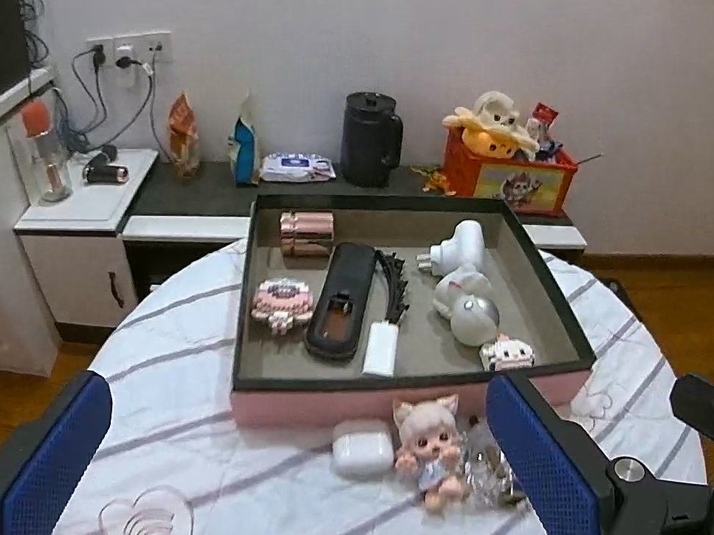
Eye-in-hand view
To push the silver ball toy aside, should the gripper travel along the right or left part of the frame?
right
Does dragging the silver ball toy rightward take it away from the middle of the image?
yes
If you cropped rows off the bottom of the photo one at a time, which of the silver ball toy or the cat-eared doll would disappear first?
the cat-eared doll
